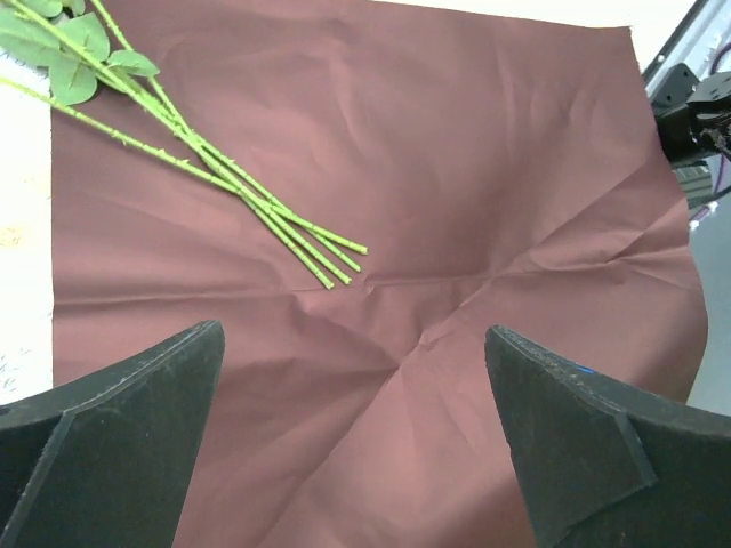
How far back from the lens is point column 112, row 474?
about 83 mm
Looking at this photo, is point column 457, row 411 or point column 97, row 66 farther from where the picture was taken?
point column 457, row 411
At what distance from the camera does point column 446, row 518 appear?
about 387 mm
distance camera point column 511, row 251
about 441 mm
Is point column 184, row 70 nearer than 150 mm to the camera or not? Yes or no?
no
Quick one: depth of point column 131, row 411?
about 90 mm
